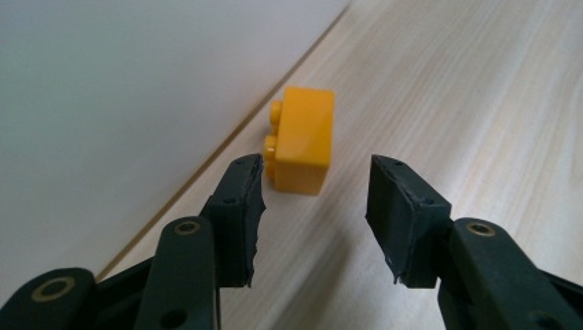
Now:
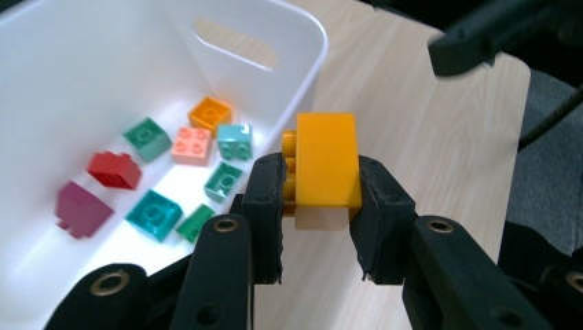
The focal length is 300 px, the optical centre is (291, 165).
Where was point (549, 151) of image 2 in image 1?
out of view
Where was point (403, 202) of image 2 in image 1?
on the gripper
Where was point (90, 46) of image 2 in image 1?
out of view
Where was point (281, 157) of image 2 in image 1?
on the gripper
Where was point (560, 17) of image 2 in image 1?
moved
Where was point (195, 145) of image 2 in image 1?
out of view
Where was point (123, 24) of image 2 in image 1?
out of view
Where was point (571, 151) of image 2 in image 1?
out of view
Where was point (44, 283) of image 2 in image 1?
out of view
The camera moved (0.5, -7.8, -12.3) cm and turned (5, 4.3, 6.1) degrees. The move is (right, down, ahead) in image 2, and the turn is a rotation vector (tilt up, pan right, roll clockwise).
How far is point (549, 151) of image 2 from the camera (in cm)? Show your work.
Same point in image 1: out of view, so can't triangulate
Depth ≈ 114.5 cm
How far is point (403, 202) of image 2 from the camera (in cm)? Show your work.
Same point in image 1: it moves with the camera, so can't triangulate
Depth ≈ 6.5 cm
